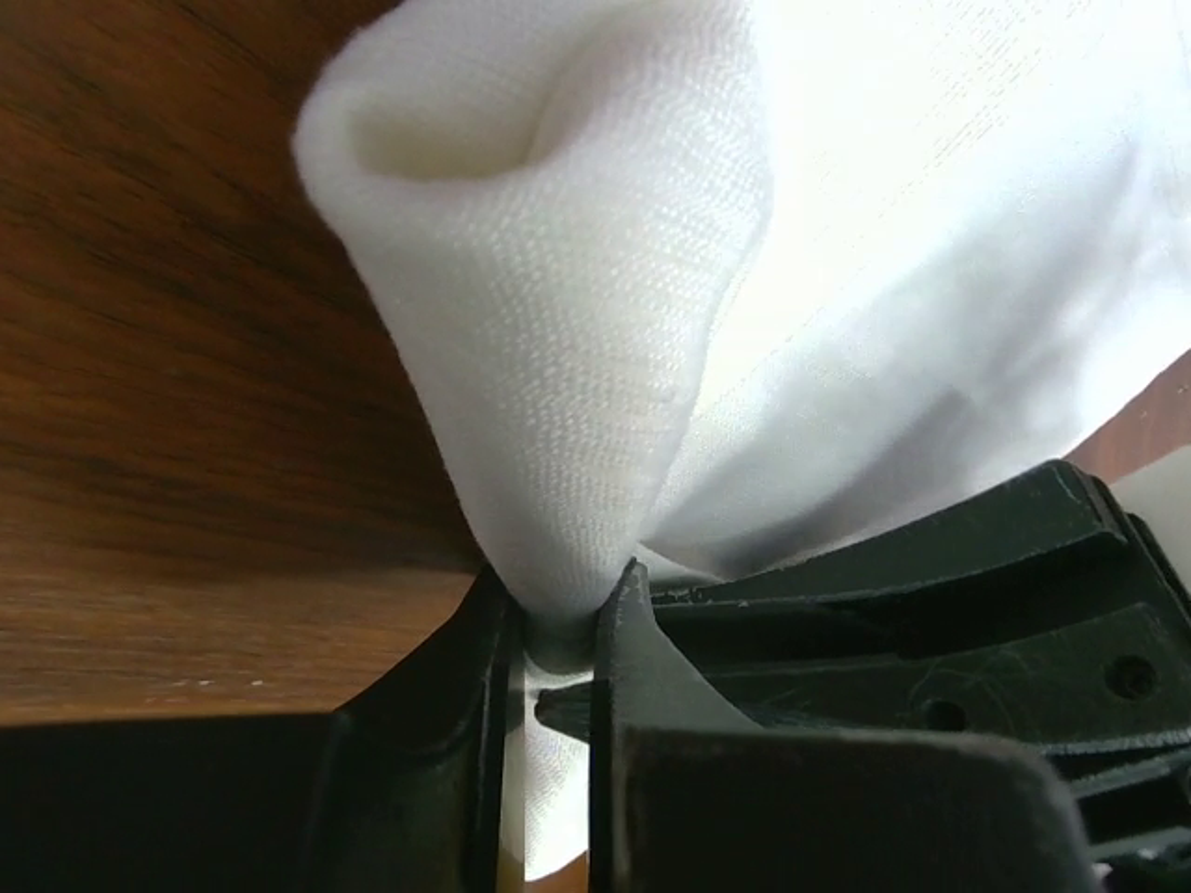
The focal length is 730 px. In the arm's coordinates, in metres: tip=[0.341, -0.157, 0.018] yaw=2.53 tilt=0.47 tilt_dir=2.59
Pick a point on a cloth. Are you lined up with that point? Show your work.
Cloth: pixel (689, 289)
Where the gripper would land: (552, 546)
Error right in the picture ≈ 0.014 m
Error up in the picture ≈ 0.071 m
Picture right, in the arm's axes = (cos(yaw), sin(yaw)) = (cos(2.53), sin(2.53)) = (-0.819, 0.574)
Picture up, in the arm's axes = (-sin(yaw), cos(yaw)) = (-0.574, -0.819)
Move = error right * picture right + error up * picture up = 0.014 * (-0.819, 0.574) + 0.071 * (-0.574, -0.819) = (-0.052, -0.050) m
Target = tip + move = (0.341, -0.157) + (-0.052, -0.050) = (0.289, -0.207) m
Distance to move = sqrt((-0.052)^2 + (-0.050)^2) = 0.072 m
Lined up (within 0.02 m)? 0.072 >= 0.02, so no
